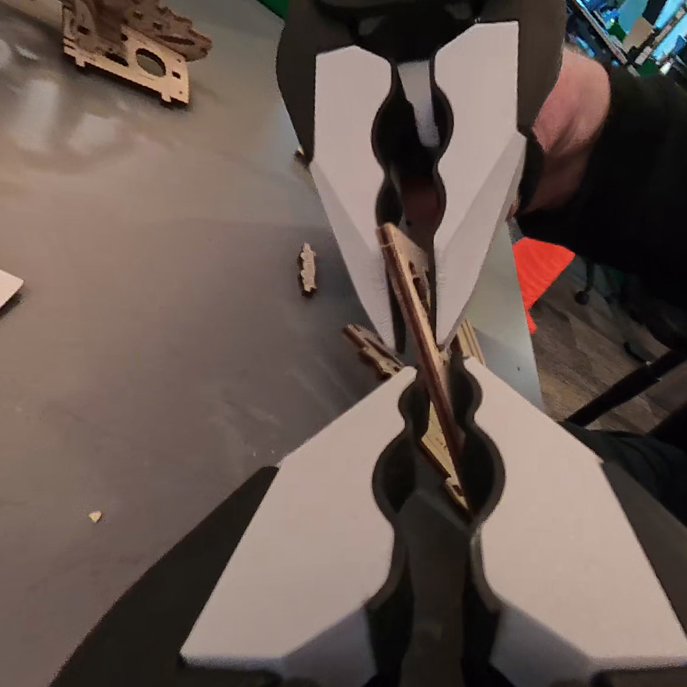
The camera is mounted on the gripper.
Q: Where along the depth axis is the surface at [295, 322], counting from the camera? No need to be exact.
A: Close to 23 cm.
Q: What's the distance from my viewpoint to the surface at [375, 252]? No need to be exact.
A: It's roughly 14 cm from the lens.
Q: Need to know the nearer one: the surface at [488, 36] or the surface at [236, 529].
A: The surface at [236, 529] sits closer.
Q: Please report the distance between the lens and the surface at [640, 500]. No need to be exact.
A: Depth: 8 cm.
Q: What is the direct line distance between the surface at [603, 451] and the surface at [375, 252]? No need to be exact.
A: Approximately 24 cm.
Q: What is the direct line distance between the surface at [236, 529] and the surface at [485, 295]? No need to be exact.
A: It comes to 29 cm.
